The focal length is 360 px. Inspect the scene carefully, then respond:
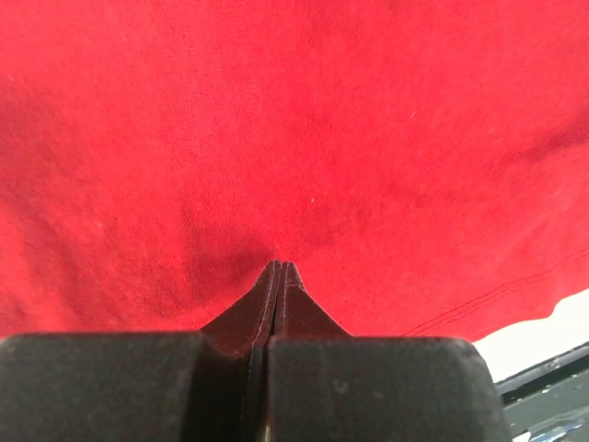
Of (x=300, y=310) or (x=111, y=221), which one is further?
(x=111, y=221)

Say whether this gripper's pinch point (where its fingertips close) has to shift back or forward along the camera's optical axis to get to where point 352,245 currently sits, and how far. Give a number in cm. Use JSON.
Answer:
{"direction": "forward", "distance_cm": 1.9}

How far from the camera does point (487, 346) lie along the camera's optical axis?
231 mm

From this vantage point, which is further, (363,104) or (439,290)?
(439,290)

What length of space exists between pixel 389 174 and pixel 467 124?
0.040 metres

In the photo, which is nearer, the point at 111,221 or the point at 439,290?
the point at 111,221

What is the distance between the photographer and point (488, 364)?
0.238 meters

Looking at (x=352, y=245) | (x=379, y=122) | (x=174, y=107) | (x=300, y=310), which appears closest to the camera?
(x=300, y=310)

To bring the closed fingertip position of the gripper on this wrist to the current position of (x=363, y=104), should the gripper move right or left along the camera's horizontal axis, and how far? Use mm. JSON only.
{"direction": "right", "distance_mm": 33}

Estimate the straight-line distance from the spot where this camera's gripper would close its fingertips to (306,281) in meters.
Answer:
0.025

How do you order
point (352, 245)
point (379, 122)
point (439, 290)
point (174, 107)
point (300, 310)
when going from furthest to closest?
point (439, 290) > point (352, 245) > point (379, 122) > point (174, 107) > point (300, 310)

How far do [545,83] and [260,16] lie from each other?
0.417 feet

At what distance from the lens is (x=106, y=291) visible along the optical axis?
0.149 metres

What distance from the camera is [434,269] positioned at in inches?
7.33

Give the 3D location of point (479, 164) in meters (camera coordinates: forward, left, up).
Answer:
(0.166, -0.085, 0.028)

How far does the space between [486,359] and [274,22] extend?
9.28 inches

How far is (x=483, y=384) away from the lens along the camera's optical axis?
3.1 cm

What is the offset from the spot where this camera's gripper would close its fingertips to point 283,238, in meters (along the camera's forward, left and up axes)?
(0.009, -0.001, 0.013)

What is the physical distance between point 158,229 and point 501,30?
0.522 feet

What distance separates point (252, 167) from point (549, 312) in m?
0.208

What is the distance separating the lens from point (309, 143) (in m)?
0.144

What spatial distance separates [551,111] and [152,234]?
0.605ft

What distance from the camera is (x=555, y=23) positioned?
0.148 meters

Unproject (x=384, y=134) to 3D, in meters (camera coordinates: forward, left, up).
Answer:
(0.149, -0.036, 0.038)

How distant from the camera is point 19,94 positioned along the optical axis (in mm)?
115

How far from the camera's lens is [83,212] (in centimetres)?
13.4

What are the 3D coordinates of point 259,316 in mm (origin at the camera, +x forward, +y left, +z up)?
(89, 9, -23)
